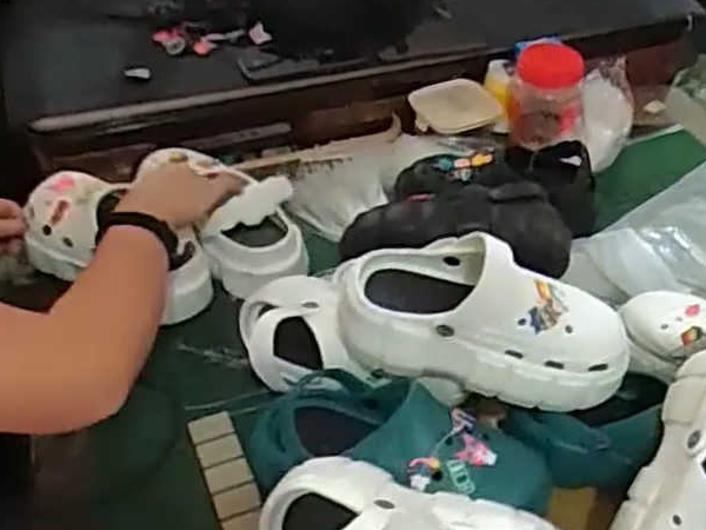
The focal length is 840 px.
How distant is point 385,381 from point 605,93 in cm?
60.0

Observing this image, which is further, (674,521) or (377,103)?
(377,103)

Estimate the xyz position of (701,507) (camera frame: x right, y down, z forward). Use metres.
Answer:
(0.254, 0.176, 0.577)

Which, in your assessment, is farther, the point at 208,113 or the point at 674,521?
the point at 208,113

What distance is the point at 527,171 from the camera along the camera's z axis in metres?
0.999

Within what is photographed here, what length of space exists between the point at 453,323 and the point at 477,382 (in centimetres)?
6.8

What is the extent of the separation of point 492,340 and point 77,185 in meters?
0.539

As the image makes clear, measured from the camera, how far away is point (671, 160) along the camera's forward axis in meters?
1.096

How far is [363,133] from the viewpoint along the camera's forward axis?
116.5 cm

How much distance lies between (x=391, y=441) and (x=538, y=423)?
0.137m

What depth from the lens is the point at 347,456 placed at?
67.7 cm

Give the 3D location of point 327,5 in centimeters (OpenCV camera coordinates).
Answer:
(-2.8, -33.6, 114.4)

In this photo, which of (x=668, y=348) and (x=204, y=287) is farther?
(x=204, y=287)

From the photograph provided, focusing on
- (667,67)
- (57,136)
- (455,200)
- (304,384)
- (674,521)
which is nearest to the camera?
(674,521)

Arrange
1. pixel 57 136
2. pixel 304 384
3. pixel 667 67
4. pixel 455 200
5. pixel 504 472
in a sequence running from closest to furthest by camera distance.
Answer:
pixel 504 472, pixel 304 384, pixel 455 200, pixel 57 136, pixel 667 67

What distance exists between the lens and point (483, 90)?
112.9 centimetres

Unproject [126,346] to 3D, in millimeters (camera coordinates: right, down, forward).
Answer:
(-175, 66, 696)

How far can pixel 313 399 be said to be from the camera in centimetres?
75.7

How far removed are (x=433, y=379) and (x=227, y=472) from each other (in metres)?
0.208

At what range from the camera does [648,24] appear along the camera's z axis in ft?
3.936

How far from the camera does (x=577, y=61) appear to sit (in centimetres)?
106.7

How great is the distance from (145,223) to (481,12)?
65.4cm

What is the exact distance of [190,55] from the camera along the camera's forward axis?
1119 mm
